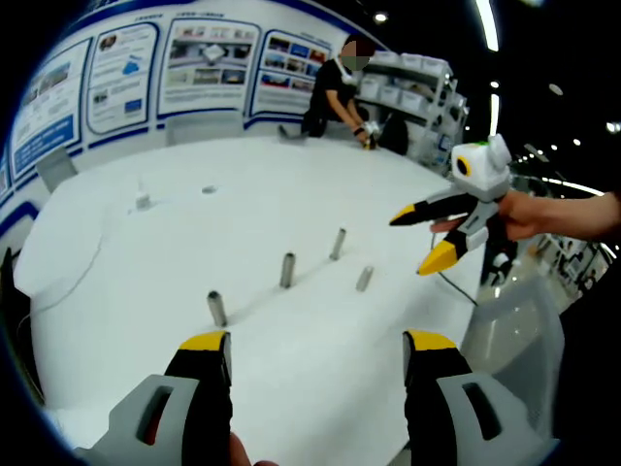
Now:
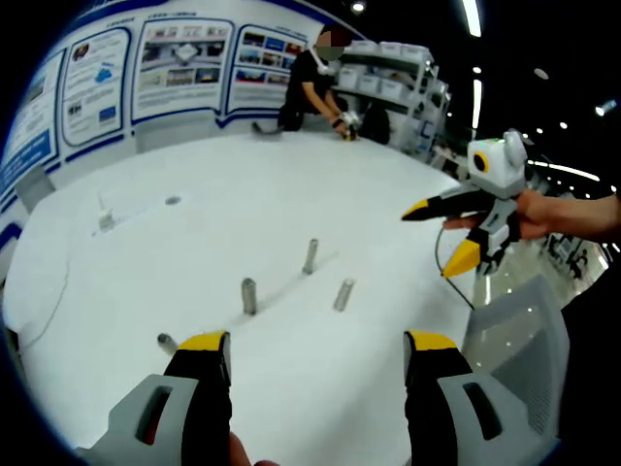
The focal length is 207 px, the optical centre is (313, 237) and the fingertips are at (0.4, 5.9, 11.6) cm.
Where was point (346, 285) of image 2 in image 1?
[367, 272]
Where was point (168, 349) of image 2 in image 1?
[216, 308]
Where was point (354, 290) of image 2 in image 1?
[374, 276]
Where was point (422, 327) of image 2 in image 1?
[425, 325]
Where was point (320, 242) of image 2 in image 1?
[347, 233]
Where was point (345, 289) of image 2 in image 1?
[366, 275]
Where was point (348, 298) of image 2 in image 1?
[368, 281]
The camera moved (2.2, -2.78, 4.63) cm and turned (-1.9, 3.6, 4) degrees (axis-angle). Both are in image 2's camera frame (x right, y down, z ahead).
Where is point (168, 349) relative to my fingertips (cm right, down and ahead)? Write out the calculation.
Same point in image 1: (216, 308)
Lens distortion: too large to triangulate
Depth by eye ≈ 12.8 cm
Right of the camera ≈ -12.8 cm
Down from the camera ≈ 9.9 cm
From the fingertips = (right, down, depth) - fingertips = (-12.8, 9.9, 12.8) - (0.4, 5.9, 11.6) = (-13.2, 4.0, 1.2) cm
Is that point where the fingertips would close? no
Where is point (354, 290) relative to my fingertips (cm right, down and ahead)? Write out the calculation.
Same point in image 1: (374, 276)
Lens distortion: small
With the camera's turn undone = (374, 276) rotated by (1.9, -3.6, -4) degrees = (362, 265)
Disparity in y = 265 - 290 = -25 px
Pixels from centre = 265 - 237 = 28 px
Depth = (focal length · move down - pixels from centre · move ahead) / disparity = (207 · (-2.78) - 28 · 4.63) / (-25) = (-575.46 - 129.64) / (-25) = -705.1 / (-25) = 28.2 cm
Right of the camera ≈ 5.8 cm
Down from the camera ≈ 7.5 cm
From the fingertips = (right, down, depth) - fingertips = (5.8, 7.5, 28.2) - (0.4, 5.9, 11.6) = (5.4, 1.6, 16.6) cm
Is that point where the fingertips would close? no
